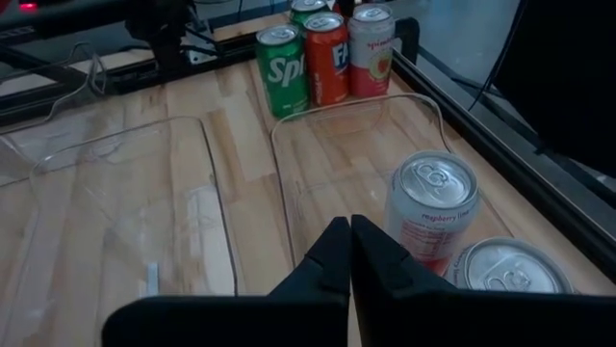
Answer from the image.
Prompt: In top-left-origin pixel coordinates, is the y of the silver-white can at (499, 264) minus the y of the green can at (279, 46) negative or positive?
A: positive
B: negative
Response: A

Prompt: From the camera's view, the soda can at (325, 29) is on which side of the silver-white can at (499, 264): left or right?
A: left
B: right
Response: A

Prompt: To switch this shot from landscape to portrait, suppose you rotate it a quarter turn to the left, counterclockwise. Would the silver-white can at (499, 264) then sit above or below the green can at (279, 46)?
A: below
B: above
Response: B

Prompt: Rotating the picture 90 degrees counterclockwise, which would sit farther right, the silver-white can at (499, 264) or the soda can at (325, 29)?
A: the soda can
B: the silver-white can
Response: B

Prompt: Would the green can at (279, 46) survive a crop that discards everything to the left of the gripper?
A: yes
B: no
Response: B

